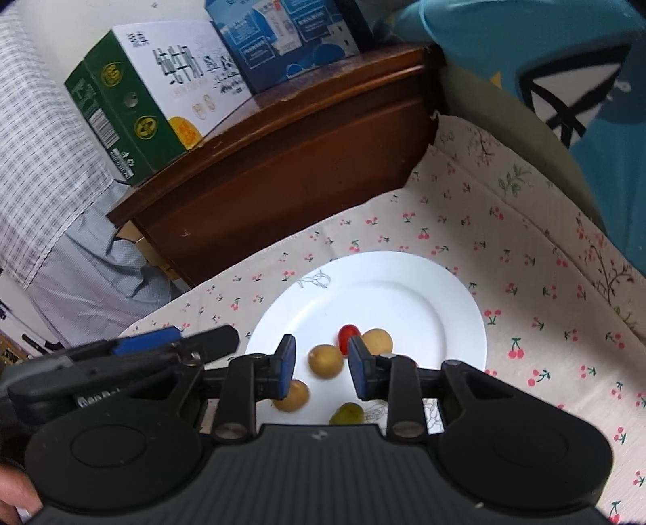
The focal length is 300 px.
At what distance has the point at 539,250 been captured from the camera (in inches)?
7.77

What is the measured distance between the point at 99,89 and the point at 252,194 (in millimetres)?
256

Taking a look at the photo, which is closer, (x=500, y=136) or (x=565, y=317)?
(x=565, y=317)

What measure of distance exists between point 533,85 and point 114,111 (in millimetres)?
420

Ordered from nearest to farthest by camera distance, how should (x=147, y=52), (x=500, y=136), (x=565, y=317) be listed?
(x=565, y=317), (x=500, y=136), (x=147, y=52)

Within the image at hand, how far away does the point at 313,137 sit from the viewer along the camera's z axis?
1.072 feet

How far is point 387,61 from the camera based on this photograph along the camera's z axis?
10.03 inches

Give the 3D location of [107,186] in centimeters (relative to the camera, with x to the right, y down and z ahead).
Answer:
(-52.0, -20.8, 58.2)

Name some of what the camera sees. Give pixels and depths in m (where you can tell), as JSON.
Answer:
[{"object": "white plate", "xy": [424, 307], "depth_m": 0.237}, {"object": "red cherry tomato", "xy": [348, 335]}, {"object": "green fruit", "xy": [348, 414], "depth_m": 0.183}]

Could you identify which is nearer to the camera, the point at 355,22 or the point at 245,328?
the point at 245,328

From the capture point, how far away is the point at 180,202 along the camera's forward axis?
371 millimetres

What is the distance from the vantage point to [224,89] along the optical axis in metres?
0.426

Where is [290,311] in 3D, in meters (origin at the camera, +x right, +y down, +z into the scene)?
(-0.028, 0.039, 0.291)

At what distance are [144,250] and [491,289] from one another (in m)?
0.631

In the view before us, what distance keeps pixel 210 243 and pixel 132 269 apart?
0.967 feet

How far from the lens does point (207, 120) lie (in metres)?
0.363

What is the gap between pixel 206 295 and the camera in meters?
0.387

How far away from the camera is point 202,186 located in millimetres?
358
